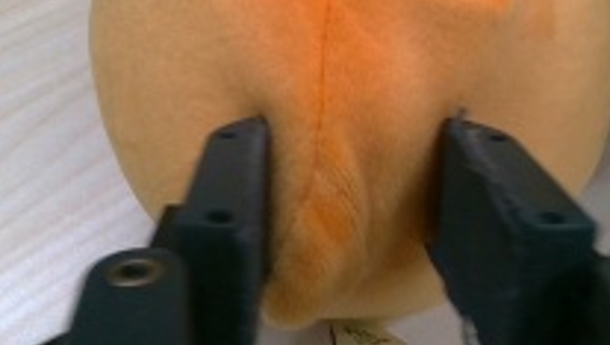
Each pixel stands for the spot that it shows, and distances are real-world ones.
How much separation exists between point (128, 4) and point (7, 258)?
0.369ft

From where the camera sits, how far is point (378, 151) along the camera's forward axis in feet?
0.311

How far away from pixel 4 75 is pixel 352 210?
0.168 metres

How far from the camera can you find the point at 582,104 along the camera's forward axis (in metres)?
0.108

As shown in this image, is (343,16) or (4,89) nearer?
(343,16)

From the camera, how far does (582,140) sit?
0.371ft

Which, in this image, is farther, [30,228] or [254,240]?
[30,228]

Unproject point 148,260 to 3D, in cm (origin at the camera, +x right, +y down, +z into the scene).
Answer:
(-1.7, 1.0, 7.1)

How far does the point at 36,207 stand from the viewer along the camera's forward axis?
0.191 m

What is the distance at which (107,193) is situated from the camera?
7.69 inches

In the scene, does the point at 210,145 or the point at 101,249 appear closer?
the point at 210,145

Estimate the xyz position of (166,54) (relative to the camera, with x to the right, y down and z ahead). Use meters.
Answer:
(-0.022, -0.018, 0.099)

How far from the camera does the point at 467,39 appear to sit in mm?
94

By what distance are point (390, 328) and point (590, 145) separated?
0.271 feet

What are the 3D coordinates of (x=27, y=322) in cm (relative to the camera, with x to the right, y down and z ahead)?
(-7.5, 4.1, 17.4)

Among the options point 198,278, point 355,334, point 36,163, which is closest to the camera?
point 198,278

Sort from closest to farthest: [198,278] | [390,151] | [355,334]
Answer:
1. [198,278]
2. [390,151]
3. [355,334]

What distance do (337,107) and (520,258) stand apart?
0.035 metres

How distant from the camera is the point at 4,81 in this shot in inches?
8.46

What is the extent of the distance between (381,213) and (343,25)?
0.029 metres

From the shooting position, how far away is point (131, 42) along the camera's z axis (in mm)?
101

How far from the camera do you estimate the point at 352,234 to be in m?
0.095
